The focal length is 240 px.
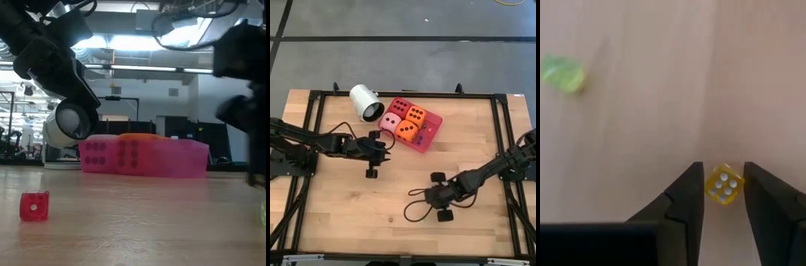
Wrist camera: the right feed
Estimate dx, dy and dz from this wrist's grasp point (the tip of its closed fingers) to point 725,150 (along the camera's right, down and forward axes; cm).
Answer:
(0.2, -0.9, 1.0)

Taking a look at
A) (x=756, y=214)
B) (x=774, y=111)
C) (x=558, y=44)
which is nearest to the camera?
(x=756, y=214)

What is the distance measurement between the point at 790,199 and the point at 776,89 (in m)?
0.07

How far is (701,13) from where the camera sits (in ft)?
0.40

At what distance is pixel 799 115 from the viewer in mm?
112

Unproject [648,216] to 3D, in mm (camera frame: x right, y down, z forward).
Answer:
(-6, 21, 62)

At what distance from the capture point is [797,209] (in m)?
0.06

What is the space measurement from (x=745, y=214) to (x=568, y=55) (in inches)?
4.79

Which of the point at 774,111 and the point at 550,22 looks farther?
the point at 550,22

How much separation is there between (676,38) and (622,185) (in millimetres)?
80

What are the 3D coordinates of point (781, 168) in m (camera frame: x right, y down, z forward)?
(0.053, 0.018, 0.112)

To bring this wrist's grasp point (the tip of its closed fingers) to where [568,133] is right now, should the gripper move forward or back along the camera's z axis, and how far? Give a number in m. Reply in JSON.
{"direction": "forward", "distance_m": 0.024}

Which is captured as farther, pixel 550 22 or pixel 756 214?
pixel 550 22

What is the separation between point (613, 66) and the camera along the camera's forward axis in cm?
12.9

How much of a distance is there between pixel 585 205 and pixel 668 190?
0.07 metres

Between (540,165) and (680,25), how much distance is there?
4.01 inches

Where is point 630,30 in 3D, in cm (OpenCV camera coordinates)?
(-2.2, -5.3, 12.8)

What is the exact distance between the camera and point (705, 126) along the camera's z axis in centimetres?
11.9

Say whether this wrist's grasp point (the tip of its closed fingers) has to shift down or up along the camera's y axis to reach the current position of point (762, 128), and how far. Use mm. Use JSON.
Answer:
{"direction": "up", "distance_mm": 20}

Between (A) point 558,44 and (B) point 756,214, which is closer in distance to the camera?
(B) point 756,214

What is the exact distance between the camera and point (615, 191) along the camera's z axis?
0.12 meters

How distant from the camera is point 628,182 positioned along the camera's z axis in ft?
0.41

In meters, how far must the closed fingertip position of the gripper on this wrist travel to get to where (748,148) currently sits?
0.02

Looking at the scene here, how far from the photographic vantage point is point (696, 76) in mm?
121

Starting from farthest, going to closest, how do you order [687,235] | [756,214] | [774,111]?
1. [774,111]
2. [756,214]
3. [687,235]

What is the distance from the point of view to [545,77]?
0.441 feet

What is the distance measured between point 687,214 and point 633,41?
0.319 ft
